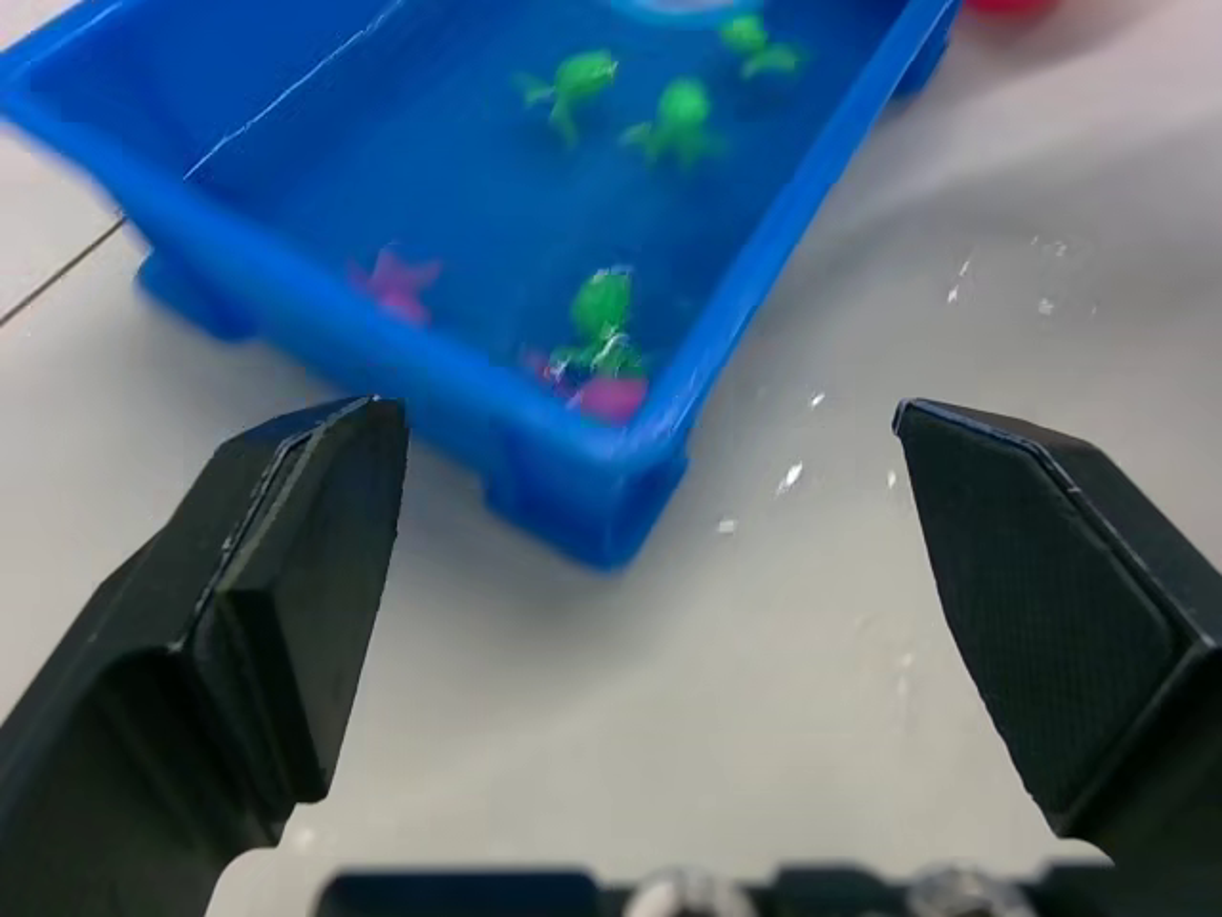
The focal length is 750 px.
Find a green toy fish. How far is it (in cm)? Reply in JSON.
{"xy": [680, 128], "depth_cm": 26.2}
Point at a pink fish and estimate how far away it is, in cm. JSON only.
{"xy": [392, 285], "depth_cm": 24.2}
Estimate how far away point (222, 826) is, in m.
0.063
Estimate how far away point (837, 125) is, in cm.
20.0
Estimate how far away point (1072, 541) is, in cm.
6.6
